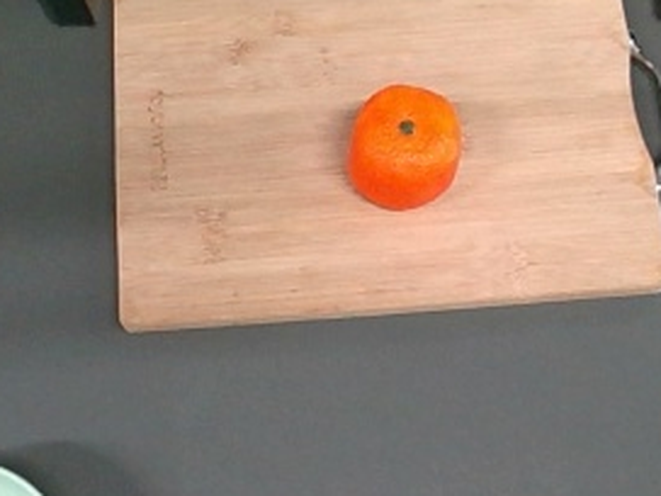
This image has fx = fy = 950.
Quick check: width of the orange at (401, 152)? 63 millimeters
